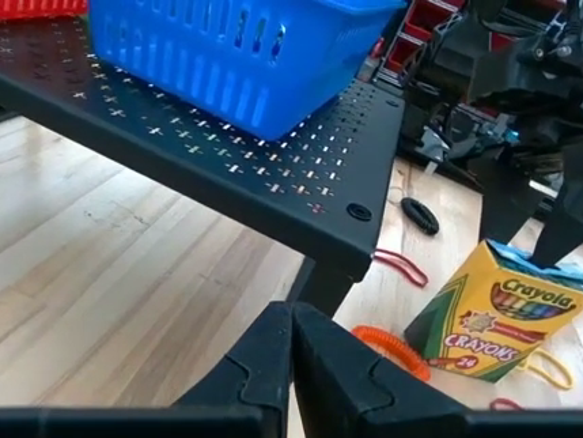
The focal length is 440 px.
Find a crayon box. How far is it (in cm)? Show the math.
Position in the image: (506, 304)
Edges: (441, 367), (540, 268)
Span in the image = sqrt((540 - 441)^2 + (367 - 268)^2) = 140 px
True span ≈ 9.6 cm
Depth = focal length * true span / span in the image = 440 * 9.6 / 140 = 30.2 cm
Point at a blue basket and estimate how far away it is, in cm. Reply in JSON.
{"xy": [254, 59], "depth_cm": 15.5}
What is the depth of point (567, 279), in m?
0.270
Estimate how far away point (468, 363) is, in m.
0.312
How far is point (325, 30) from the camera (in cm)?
14.0
